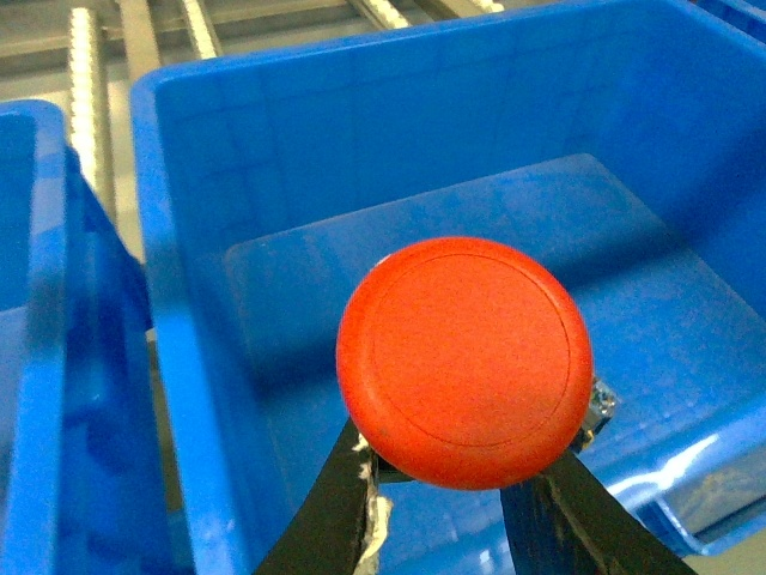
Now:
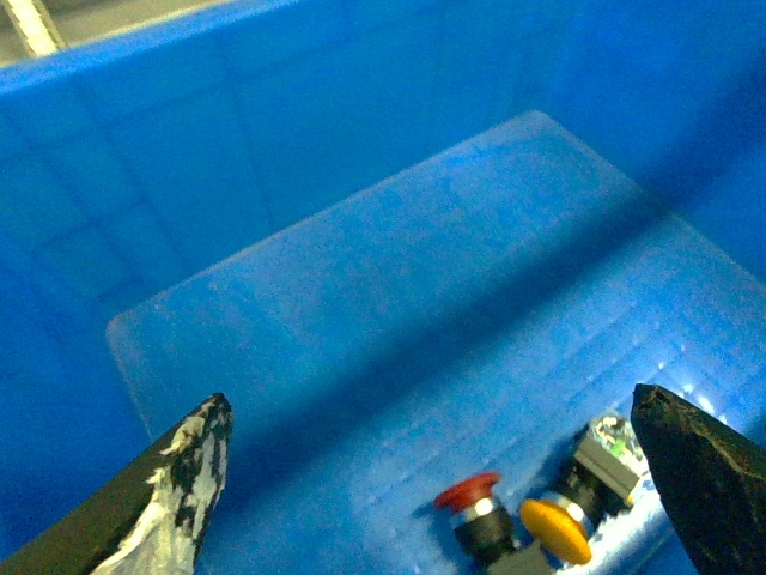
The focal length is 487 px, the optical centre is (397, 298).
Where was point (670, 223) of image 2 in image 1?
[683, 254]
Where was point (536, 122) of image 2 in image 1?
[584, 162]
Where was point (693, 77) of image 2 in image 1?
[708, 134]
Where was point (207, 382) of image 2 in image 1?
[291, 301]
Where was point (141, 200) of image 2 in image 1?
[275, 159]
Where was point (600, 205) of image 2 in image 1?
[625, 232]
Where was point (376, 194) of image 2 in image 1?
[441, 195]
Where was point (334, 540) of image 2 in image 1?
hidden
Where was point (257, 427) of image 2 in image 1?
[320, 339]
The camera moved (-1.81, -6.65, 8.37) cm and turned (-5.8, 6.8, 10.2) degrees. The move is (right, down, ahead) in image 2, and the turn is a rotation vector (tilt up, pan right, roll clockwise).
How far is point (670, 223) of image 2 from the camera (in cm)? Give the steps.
Match in image 1: (683, 254)
Lens distortion: small
Without the rotation = (683, 254) rotated by (5.8, -6.8, -10.2) degrees = (599, 165)
Parallax in x = 599 - 670 = -71 px
Pixels from centre = 599 - 397 = 202 px
Depth = (focal length · move right - pixels from centre · move ahead) / parallax = (487 · (-1.81) - 202 · 8.37) / (-71) = (-881.47 - 1690.74) / (-71) = -2572.21 / (-71) = 36.2 cm
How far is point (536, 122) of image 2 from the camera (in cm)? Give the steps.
Match in image 1: (584, 162)
Lens distortion: small
Without the rotation = (584, 162) rotated by (5.8, -6.8, -10.2) degrees = (495, 87)
Parallax in x = 495 - 536 = -41 px
Pixels from centre = 495 - 397 = 98 px
Depth = (focal length · move right - pixels from centre · move ahead) / parallax = (487 · (-1.81) - 98 · 8.37) / (-41) = (-881.47 - 820.26) / (-41) = -1701.73 / (-41) = 41.5 cm
